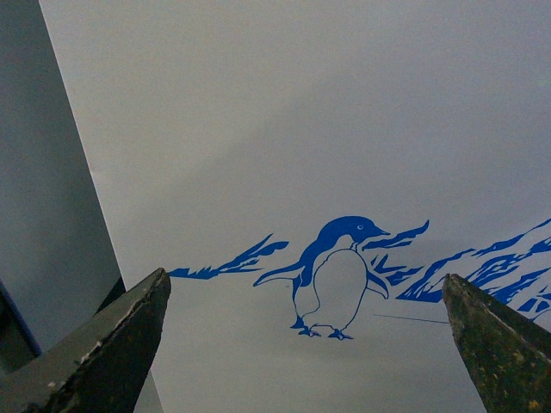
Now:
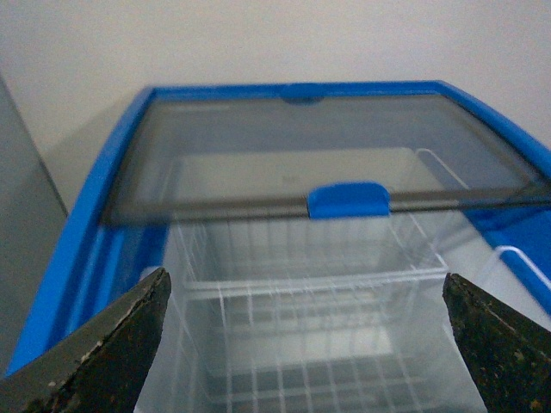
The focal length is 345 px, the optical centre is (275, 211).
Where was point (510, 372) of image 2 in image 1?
on the gripper
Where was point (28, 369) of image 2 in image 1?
on the gripper
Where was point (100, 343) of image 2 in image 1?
on the gripper
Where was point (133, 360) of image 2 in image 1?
on the gripper
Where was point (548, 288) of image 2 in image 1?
out of view
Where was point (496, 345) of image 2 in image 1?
on the gripper
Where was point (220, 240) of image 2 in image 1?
hidden
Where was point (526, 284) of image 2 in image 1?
out of view
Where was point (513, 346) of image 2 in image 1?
on the gripper
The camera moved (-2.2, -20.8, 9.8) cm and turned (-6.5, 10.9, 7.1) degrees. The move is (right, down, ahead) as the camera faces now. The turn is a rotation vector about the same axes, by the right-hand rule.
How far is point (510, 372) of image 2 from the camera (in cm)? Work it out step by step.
In image 1: it moves with the camera, so can't triangulate
Depth ≈ 7.5 cm
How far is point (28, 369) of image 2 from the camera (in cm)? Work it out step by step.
In image 1: it moves with the camera, so can't triangulate
Depth ≈ 6.2 cm
